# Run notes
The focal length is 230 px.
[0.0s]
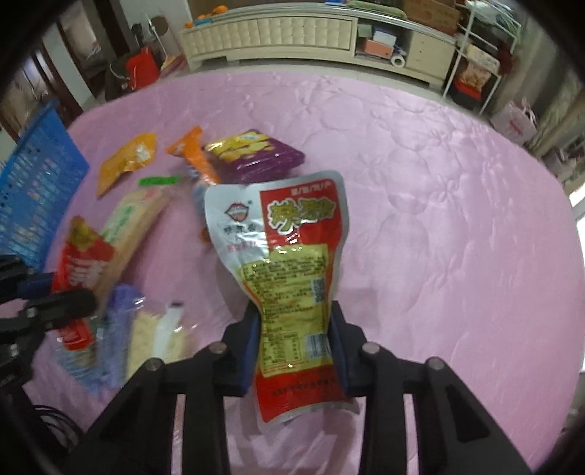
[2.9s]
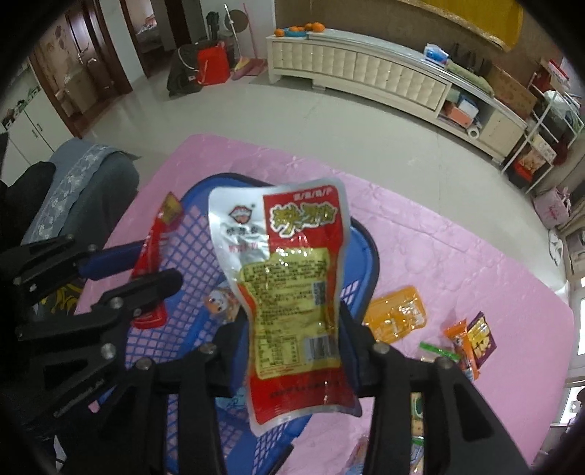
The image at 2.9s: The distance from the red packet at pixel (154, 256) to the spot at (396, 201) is 0.31 m.
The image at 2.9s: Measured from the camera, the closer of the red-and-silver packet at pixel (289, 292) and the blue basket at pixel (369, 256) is the red-and-silver packet.
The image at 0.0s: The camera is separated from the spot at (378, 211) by 0.14 m.
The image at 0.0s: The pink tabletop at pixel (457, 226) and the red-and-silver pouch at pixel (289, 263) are 0.13 m apart.
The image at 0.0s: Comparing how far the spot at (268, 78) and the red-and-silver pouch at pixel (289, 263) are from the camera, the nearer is the red-and-silver pouch at pixel (289, 263).
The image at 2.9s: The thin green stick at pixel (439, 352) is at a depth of 0.21 m.
